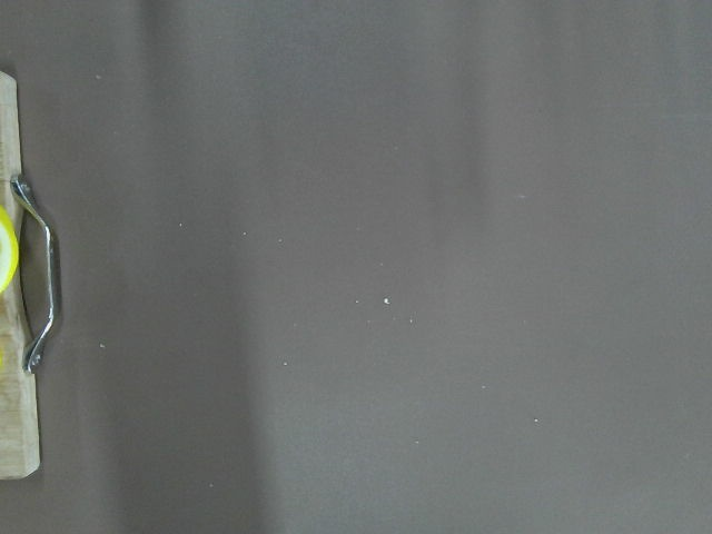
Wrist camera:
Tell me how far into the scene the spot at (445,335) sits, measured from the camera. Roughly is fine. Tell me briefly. It's 13 inches away.
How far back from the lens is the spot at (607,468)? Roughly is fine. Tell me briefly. 13 inches, roughly.
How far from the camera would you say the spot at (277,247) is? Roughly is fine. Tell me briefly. Depth: 12 inches.
